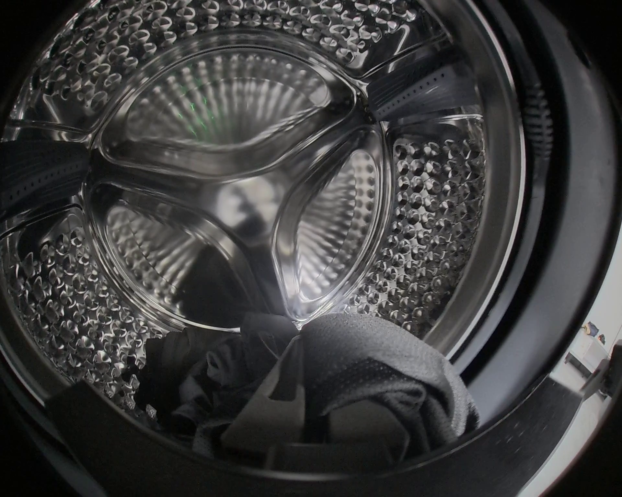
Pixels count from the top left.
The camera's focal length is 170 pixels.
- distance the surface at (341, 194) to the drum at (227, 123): 19cm.
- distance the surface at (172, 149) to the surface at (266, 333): 26cm.
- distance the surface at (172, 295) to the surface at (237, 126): 27cm.
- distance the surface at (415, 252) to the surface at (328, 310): 19cm.
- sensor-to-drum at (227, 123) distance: 16cm.
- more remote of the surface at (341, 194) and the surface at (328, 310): The surface at (328, 310).
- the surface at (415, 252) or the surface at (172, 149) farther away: The surface at (415, 252).
